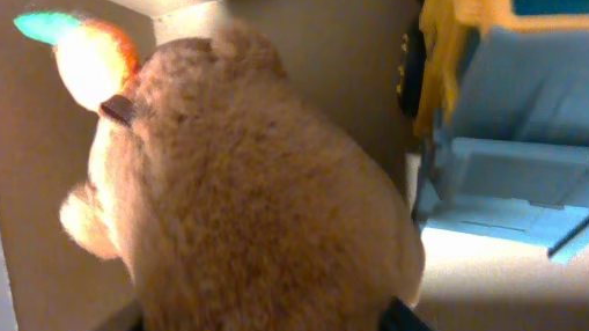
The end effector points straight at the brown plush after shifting 0.4 centimetres to the left and 3.3 centimetres up.
